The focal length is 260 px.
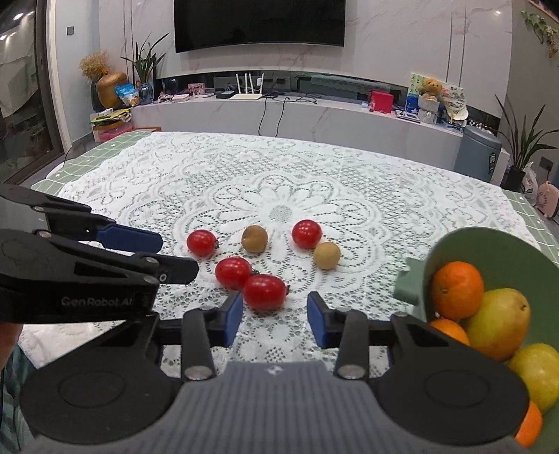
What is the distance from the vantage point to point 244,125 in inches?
62.64

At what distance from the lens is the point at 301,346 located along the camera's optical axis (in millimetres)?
187

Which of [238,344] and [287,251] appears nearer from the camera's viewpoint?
[238,344]

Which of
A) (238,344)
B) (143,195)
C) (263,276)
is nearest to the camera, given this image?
(238,344)

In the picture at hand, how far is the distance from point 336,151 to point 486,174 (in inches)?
46.28

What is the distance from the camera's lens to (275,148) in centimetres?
50.7

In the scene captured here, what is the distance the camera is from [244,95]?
5.178ft

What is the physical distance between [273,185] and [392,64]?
1555mm

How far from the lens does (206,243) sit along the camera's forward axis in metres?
0.252

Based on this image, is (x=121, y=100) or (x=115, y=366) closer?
(x=115, y=366)

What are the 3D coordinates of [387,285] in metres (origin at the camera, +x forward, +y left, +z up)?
(0.234, -0.109, -0.049)

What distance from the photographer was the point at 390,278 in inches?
9.46

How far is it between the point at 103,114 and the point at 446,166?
2.527 m

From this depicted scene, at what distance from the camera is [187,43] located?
4.770 feet

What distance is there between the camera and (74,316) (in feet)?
0.241

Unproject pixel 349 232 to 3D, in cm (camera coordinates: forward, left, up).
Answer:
(29.5, -8.5, 0.2)

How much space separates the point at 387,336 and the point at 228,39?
1920mm

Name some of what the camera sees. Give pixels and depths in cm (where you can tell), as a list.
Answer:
- green bowl [472,234]: 16.8 cm
- pear [498,323]
